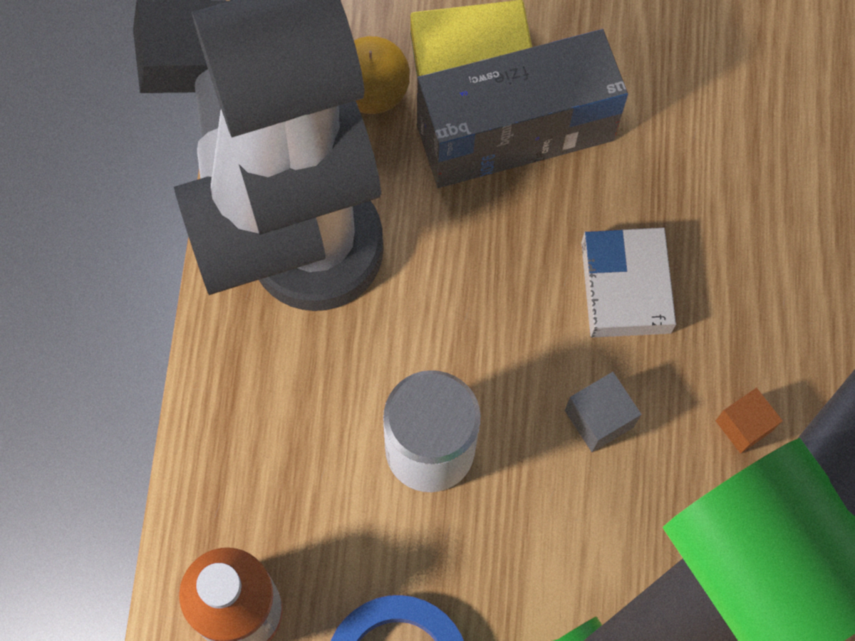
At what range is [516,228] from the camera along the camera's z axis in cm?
126.4

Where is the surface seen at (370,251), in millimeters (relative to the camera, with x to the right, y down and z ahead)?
(-48, -58, 1217)

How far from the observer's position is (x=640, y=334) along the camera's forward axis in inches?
48.44

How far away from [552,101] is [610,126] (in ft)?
0.26

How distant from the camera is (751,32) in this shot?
1.33 meters

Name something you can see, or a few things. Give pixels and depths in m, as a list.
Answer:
- cube [602,412]: 1.167 m
- bottle [230,597]: 1.015 m

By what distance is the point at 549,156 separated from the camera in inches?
50.42

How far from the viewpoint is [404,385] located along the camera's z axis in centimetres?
110.2

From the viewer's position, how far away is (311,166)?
103.9 centimetres

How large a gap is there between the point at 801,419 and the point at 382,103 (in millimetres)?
449

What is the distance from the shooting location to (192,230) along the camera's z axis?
1.07 meters

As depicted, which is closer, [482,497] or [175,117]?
[482,497]

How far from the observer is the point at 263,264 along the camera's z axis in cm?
109.9

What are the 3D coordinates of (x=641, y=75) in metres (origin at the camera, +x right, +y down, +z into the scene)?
(0.195, -0.223, 1.314)

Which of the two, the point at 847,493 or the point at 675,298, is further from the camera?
the point at 675,298

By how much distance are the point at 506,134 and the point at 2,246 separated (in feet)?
3.54

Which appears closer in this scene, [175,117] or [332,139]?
[332,139]

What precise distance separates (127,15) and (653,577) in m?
1.37
